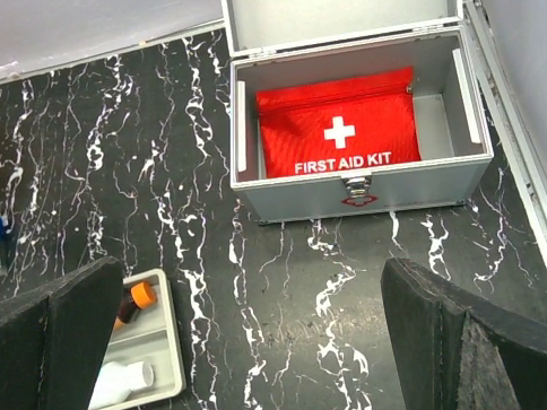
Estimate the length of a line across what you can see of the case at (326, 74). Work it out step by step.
True span ≈ 25.3 cm
Endpoints: (231, 82), (470, 64)
Span in pixels = √((470 - 231)² + (82 - 64)²) = 240 px
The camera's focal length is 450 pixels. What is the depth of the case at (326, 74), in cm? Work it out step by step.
Distance from the camera = focal length · true span / span in pixels = 450 · 25.3 / 240 = 47.4 cm
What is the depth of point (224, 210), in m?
0.57
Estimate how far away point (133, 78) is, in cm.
68.1
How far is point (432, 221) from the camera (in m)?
0.52
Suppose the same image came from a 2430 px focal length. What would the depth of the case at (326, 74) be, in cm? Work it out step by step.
Distance from the camera = focal length · true span / span in pixels = 2430 · 25.3 / 240 = 256.2 cm
